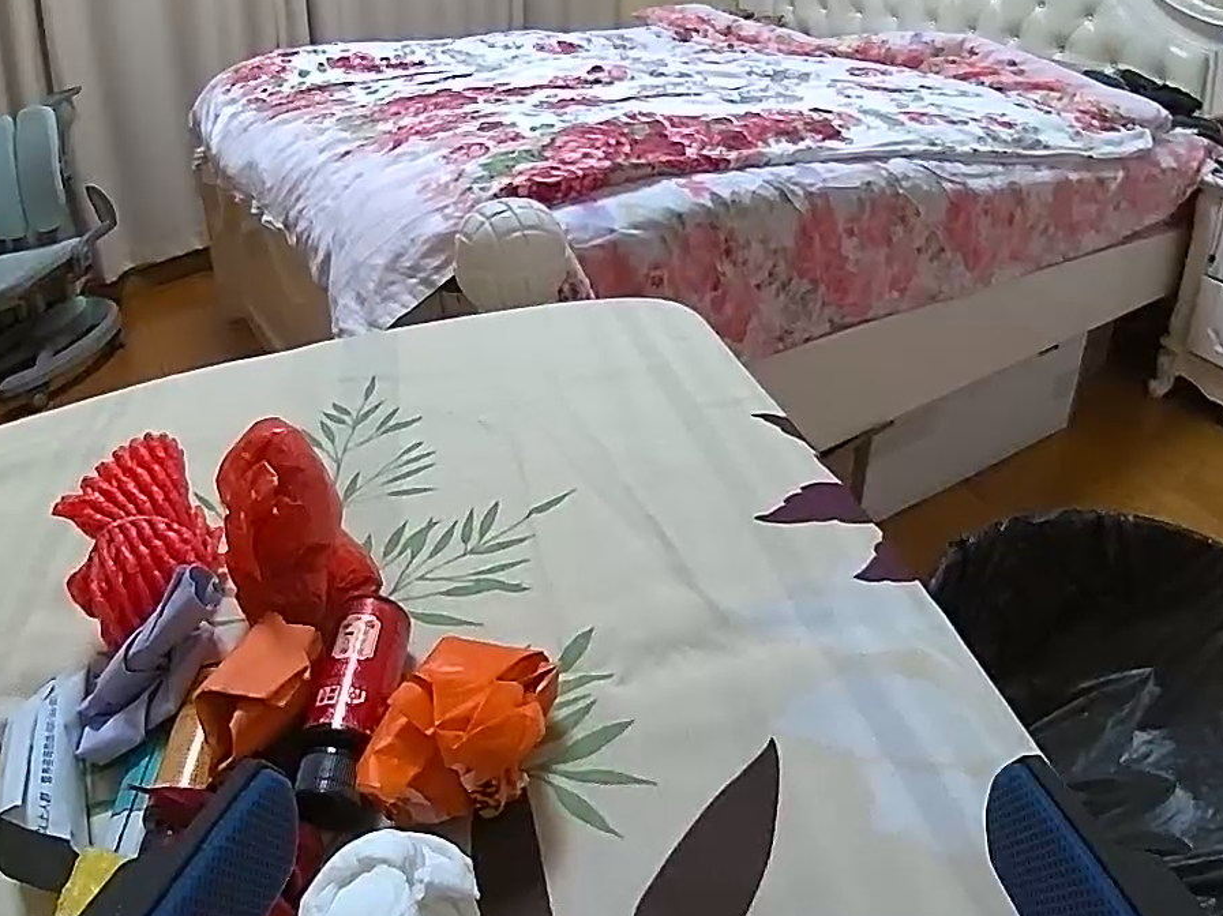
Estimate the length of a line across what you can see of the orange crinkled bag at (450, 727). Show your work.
Physical size ≈ 3.6 cm
Edge pixels: (389, 702), (531, 762)
Apparent size = √((531 − 389)² + (762 − 702)²) = 154 px
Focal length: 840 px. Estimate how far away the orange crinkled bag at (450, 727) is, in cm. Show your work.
Depth = focal length × physical size ÷ apparent size = 840 × 3.6 ÷ 154 = 19.6 cm
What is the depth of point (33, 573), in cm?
28.9
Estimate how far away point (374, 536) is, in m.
0.305
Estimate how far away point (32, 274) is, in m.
1.751
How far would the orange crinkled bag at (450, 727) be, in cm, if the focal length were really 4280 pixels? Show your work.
Depth = focal length × physical size ÷ apparent size = 4280 × 3.6 ÷ 154 = 100.1 cm
